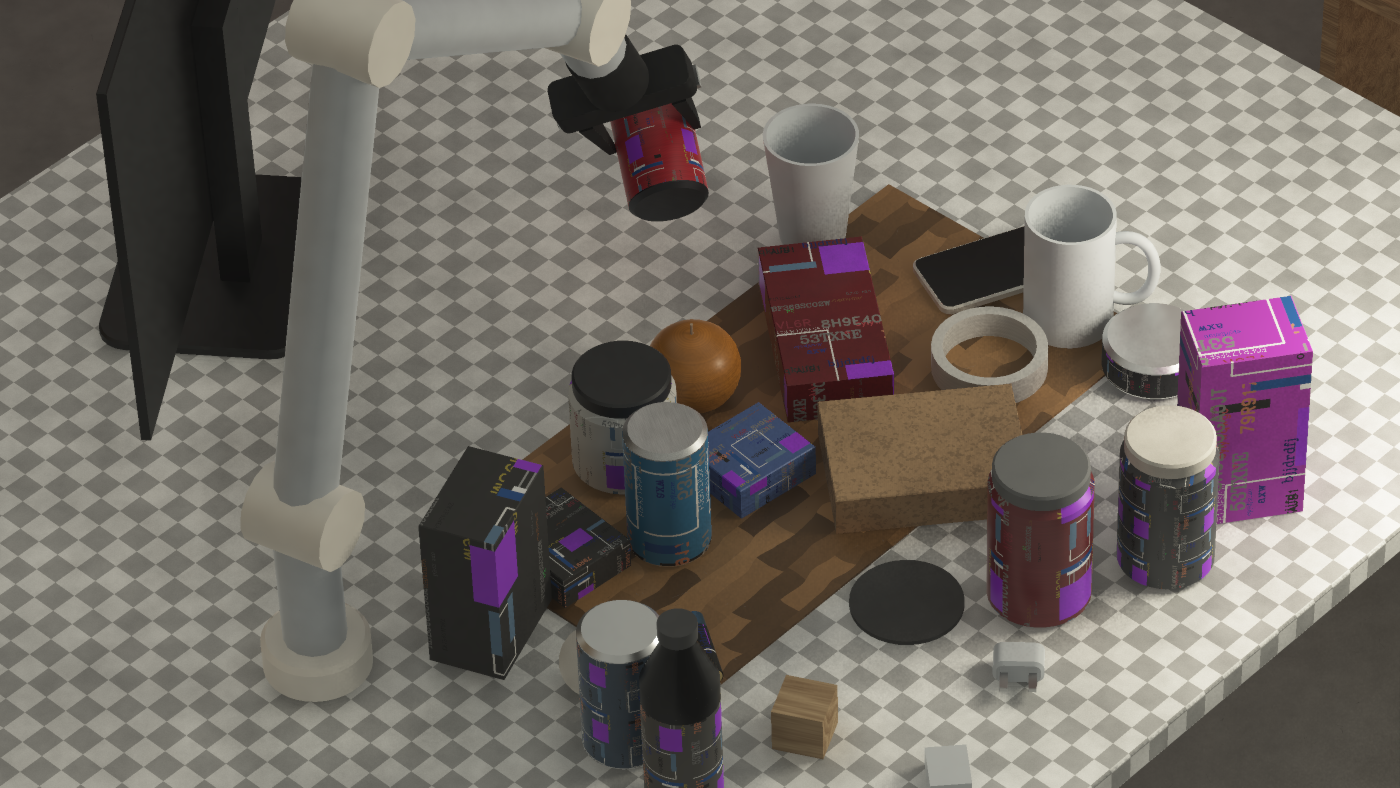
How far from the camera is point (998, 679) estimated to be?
4.30 metres

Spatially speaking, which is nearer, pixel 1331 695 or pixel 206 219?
pixel 206 219

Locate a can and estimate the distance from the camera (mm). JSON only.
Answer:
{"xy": [667, 484], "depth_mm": 4333}

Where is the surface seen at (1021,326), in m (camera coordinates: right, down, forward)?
(0.260, -0.055, 4.564)

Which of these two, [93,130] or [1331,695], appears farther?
[93,130]

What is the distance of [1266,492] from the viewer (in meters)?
4.41

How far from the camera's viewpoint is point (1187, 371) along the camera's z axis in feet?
14.30

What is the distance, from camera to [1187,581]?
14.304 feet

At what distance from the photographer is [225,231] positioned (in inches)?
181.56

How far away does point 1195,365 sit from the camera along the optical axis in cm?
432.4

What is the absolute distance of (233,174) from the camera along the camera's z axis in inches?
179.84

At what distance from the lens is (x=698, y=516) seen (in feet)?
14.34

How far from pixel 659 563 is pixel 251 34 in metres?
0.64

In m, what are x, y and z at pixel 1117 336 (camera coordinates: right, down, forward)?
(0.335, -0.046, 4.529)

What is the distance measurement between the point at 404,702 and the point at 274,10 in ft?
5.62

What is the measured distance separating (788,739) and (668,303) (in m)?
0.52

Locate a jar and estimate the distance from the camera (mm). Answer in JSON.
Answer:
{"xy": [1040, 530], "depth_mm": 4264}

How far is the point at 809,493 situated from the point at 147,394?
0.53 metres

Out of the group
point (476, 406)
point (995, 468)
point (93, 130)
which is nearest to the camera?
point (995, 468)
